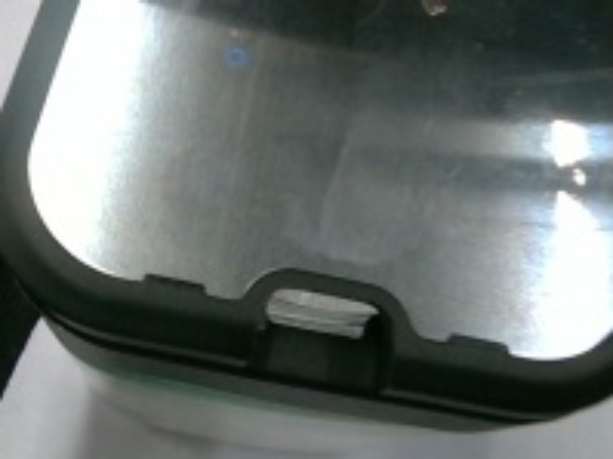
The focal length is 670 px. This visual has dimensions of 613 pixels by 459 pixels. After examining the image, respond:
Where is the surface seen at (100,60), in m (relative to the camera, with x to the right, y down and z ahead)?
(-0.024, -0.020, 0.076)

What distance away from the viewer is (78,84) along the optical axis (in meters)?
0.074

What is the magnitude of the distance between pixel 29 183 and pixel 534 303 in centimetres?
5.6

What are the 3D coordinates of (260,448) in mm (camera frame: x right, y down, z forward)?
(-10, 47, 146)

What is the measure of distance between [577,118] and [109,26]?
5.8 cm

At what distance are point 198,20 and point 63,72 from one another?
1.8cm

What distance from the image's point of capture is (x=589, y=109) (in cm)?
8.5

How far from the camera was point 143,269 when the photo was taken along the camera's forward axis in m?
0.070

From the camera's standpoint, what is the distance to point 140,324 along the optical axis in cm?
6.9

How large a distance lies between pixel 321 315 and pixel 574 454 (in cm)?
11.5

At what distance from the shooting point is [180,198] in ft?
0.239

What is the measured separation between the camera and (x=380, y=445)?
0.502 feet

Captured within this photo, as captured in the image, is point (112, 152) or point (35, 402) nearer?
point (112, 152)

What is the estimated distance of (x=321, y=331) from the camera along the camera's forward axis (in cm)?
7.4

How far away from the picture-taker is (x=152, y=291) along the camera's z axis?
6.9 cm

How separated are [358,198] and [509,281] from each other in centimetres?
1.9

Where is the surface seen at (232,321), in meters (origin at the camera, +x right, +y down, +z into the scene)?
(-0.008, 0.010, 0.070)

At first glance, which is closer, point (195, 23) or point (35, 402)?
point (195, 23)

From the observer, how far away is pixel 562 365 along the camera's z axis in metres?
0.074

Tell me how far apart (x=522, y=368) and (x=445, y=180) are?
2.2 cm

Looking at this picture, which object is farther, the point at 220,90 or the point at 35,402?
the point at 35,402
